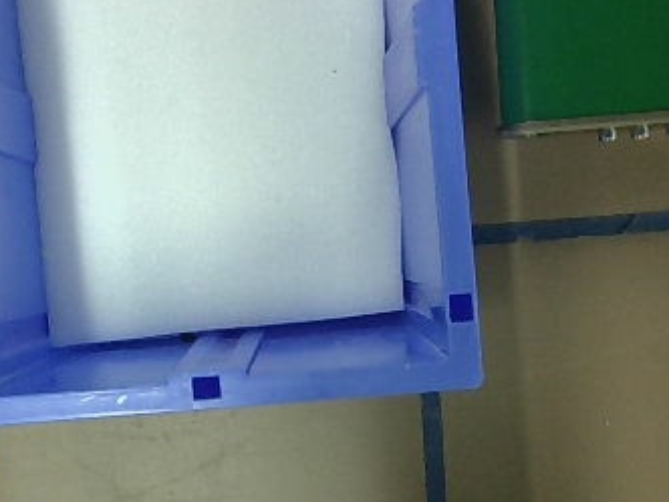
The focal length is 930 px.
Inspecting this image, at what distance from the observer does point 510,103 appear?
41.0cm

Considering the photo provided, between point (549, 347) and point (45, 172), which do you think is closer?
point (45, 172)

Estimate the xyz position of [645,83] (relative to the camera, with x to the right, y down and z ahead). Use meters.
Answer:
(0.128, -0.069, 0.406)

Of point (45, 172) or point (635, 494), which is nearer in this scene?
point (45, 172)

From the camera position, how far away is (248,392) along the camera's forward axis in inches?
13.16

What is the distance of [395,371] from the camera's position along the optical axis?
335mm

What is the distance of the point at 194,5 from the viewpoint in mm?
436

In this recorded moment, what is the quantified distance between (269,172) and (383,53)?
0.247ft

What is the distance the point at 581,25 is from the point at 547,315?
0.14 meters

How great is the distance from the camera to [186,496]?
1.552 ft

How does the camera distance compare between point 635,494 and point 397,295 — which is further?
point 635,494

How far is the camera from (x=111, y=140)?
435 millimetres

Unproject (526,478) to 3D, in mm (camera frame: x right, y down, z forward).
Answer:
(97, 116, 477)

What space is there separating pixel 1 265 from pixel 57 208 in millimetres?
61

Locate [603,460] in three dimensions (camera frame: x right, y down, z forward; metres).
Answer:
(0.135, 0.106, 0.478)

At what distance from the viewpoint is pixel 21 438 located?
0.47 meters

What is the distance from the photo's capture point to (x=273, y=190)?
438mm

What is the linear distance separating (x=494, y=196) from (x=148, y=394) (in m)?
0.22

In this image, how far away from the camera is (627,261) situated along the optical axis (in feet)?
1.56

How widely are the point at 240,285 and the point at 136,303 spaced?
0.05 m

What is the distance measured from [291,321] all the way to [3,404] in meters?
0.15
